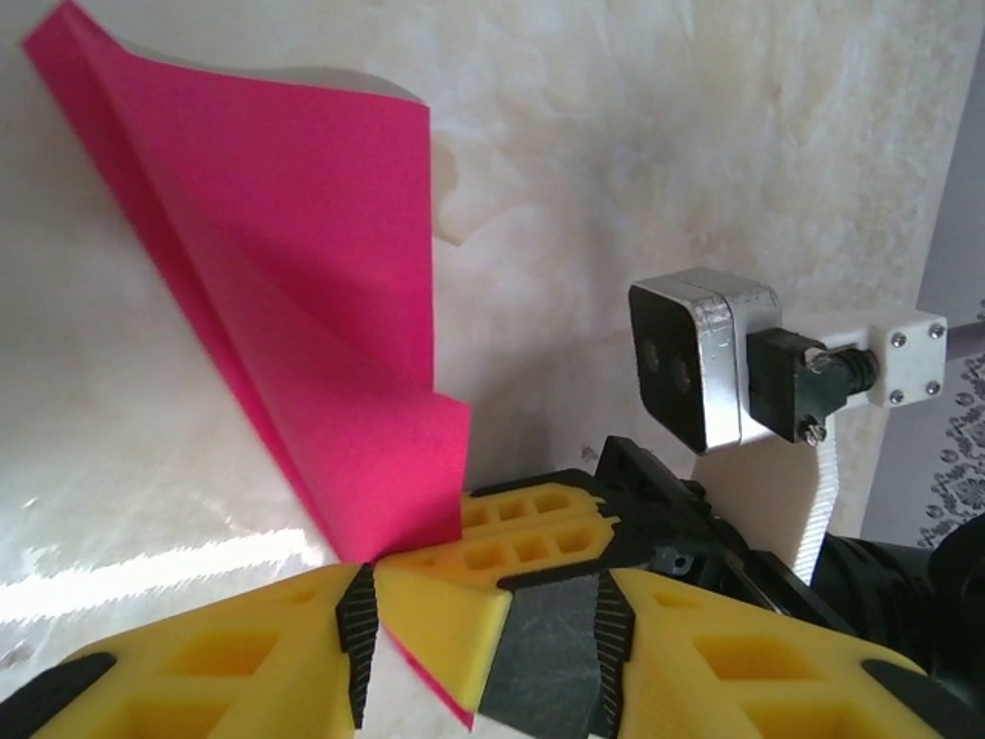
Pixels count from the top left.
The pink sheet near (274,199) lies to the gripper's left.
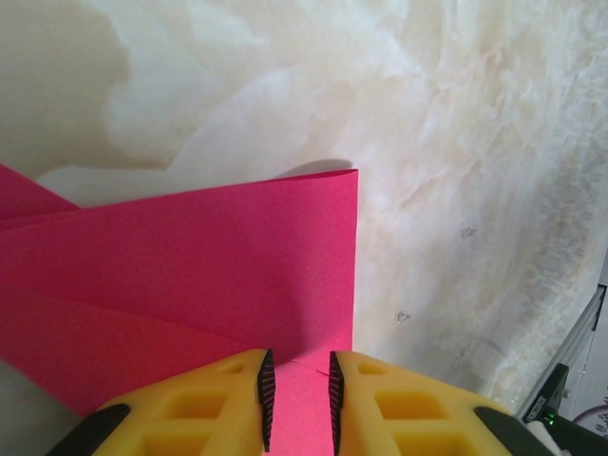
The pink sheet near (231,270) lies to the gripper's left.
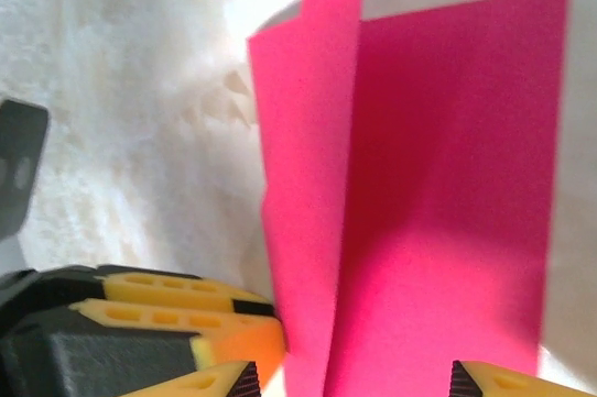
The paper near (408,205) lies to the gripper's right.
